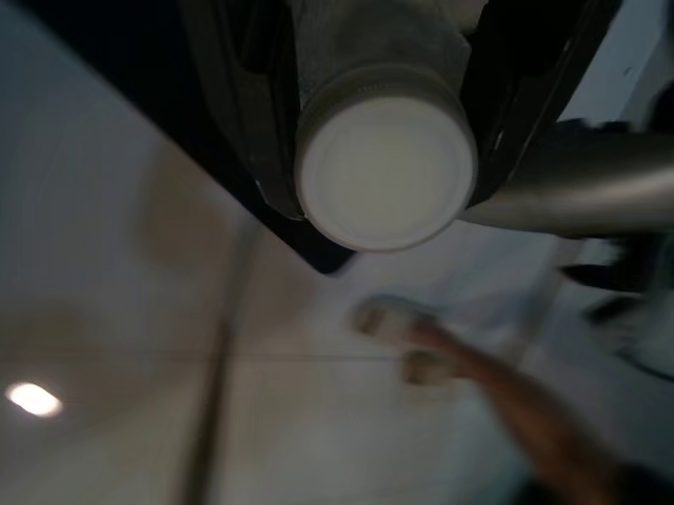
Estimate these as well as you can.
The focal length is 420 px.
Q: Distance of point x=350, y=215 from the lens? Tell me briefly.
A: Point x=350, y=215 sits 83 millimeters from the camera.
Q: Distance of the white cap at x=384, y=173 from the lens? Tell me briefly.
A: The white cap at x=384, y=173 sits 77 millimeters from the camera.
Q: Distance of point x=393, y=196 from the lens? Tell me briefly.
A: Point x=393, y=196 sits 81 millimeters from the camera.
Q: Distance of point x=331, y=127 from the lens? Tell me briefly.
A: Point x=331, y=127 sits 71 millimeters from the camera.
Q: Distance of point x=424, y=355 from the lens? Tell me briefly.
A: Point x=424, y=355 sits 1069 millimeters from the camera.
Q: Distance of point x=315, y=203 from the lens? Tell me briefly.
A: Point x=315, y=203 sits 81 millimeters from the camera.
